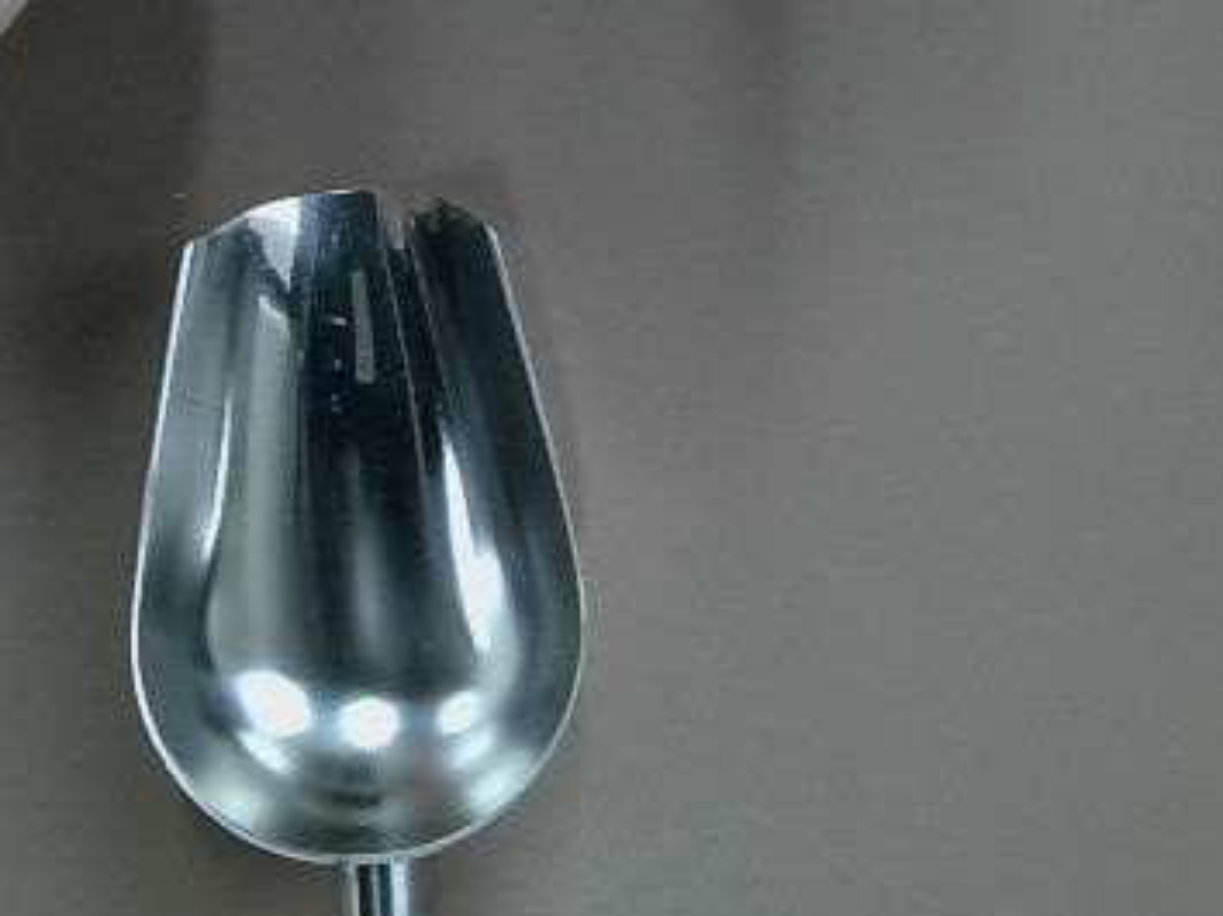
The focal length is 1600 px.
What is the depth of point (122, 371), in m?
0.38
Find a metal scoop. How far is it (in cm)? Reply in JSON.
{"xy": [361, 617], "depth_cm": 34.6}
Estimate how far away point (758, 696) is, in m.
0.38
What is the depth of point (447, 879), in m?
0.39
